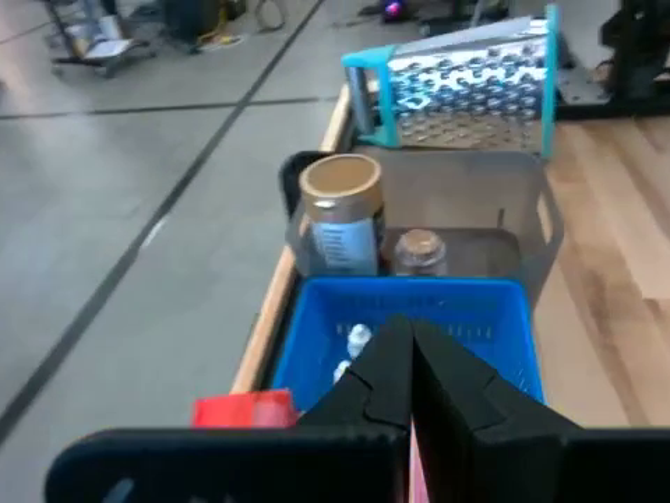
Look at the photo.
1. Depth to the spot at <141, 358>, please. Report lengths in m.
around 1.48 metres
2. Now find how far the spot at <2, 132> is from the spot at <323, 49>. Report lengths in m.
around 2.30 metres
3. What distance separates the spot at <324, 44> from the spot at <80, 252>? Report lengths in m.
around 2.61 metres
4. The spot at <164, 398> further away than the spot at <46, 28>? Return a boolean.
false
